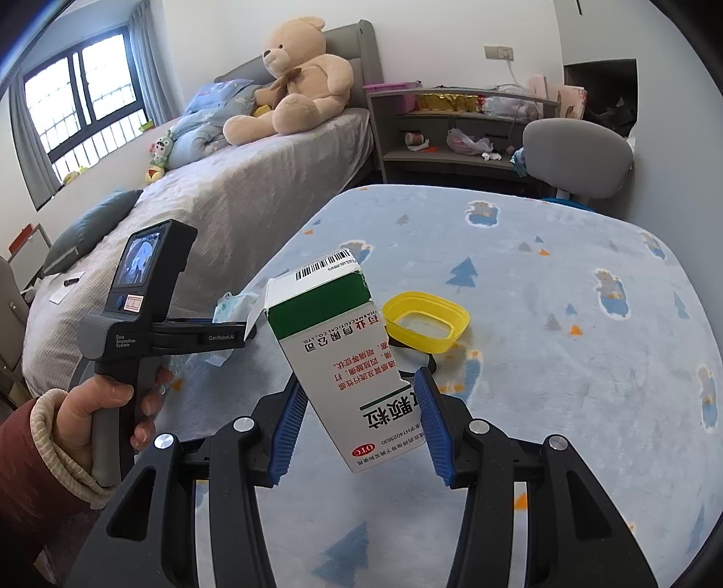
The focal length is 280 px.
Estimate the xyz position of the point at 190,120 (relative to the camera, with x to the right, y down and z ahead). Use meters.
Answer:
(-1.121, -1.184, 1.254)

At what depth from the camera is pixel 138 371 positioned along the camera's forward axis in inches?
5.52

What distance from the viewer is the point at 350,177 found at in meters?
1.27

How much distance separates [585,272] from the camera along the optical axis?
0.27 m

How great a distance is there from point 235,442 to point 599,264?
42.0 centimetres

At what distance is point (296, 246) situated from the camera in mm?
399

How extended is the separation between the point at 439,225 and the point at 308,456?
1.092 ft

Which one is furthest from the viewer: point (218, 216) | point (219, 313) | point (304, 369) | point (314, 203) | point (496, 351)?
point (314, 203)

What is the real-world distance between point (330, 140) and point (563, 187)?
0.93 m

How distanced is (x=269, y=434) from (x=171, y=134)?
207.1 centimetres

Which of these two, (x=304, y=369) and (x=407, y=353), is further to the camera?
(x=407, y=353)

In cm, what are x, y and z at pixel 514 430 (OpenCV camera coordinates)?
(11.5, 9.5, 17.0)

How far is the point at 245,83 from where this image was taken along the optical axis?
1273mm

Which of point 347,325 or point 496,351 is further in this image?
point 496,351

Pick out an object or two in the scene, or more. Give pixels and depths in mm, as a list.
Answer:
- cluttered shelf [452,131]: 1054 mm

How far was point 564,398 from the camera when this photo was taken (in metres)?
0.17

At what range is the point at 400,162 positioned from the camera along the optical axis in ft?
4.28

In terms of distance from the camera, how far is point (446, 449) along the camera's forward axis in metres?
0.07
